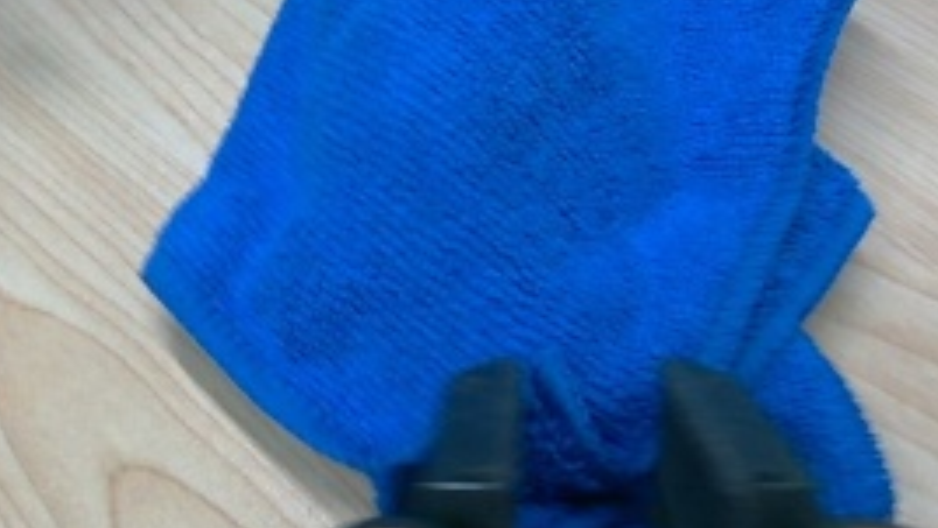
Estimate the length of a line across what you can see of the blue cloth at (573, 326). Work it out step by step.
Real size ≈ 9.6 cm
Edge pixels: (187, 326), (799, 326)
Size in the image = 799 - 187 = 612 px
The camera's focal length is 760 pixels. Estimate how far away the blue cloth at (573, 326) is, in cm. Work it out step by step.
Distance from the camera = focal length × real size / size in the image = 760 × 9.6 / 612 = 11.9 cm
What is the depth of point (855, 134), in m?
0.162
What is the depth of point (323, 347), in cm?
10.8
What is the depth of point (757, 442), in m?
0.080
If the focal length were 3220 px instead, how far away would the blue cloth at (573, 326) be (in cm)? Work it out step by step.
Distance from the camera = focal length × real size / size in the image = 3220 × 9.6 / 612 = 50.5 cm
